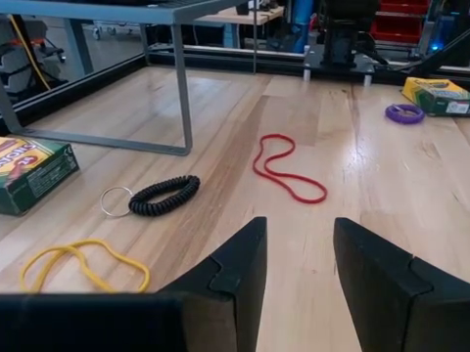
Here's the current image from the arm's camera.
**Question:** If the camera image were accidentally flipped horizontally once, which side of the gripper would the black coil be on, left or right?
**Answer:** right

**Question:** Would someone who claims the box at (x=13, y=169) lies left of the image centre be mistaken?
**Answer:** no

